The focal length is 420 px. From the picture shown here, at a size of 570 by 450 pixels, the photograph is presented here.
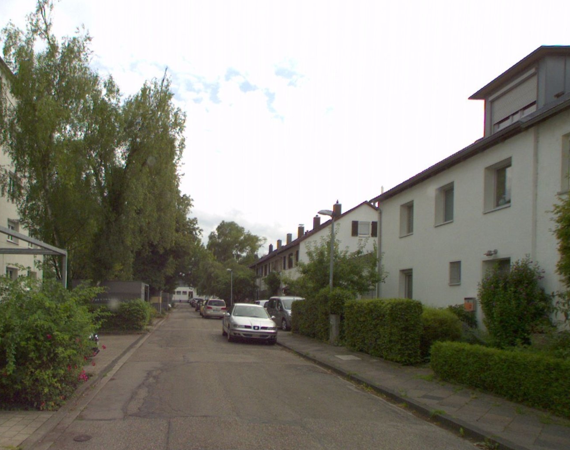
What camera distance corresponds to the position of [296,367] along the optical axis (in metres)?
9.78

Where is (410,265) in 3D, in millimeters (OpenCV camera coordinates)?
(4639, 1708, 18179)

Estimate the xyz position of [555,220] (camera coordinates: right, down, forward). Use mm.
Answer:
(3578, 35, 6994)

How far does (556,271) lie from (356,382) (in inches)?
147

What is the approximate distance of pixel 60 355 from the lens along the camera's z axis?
5591mm

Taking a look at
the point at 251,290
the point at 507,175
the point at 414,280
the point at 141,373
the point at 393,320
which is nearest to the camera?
the point at 141,373

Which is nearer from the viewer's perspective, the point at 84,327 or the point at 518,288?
the point at 84,327

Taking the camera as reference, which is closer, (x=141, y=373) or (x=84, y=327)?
(x=84, y=327)

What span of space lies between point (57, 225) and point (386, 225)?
14.5 metres

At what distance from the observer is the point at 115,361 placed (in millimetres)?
9140

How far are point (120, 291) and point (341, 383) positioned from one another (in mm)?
13500

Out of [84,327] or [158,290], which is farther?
[158,290]

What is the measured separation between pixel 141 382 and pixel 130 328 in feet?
34.9

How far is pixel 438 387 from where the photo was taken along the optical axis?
7.78 m

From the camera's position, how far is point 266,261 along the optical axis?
47290mm

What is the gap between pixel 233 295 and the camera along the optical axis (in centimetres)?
5043

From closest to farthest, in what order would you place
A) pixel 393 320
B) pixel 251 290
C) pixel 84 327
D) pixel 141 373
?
pixel 84 327, pixel 141 373, pixel 393 320, pixel 251 290

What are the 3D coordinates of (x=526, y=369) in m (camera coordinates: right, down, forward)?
(3.31, 2.09, 6.75)

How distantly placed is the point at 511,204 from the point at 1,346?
13.1 m

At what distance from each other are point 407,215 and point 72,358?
1584 centimetres

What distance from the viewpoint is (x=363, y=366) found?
9857mm

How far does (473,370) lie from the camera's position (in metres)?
7.76

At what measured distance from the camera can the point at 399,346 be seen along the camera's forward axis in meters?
10.3
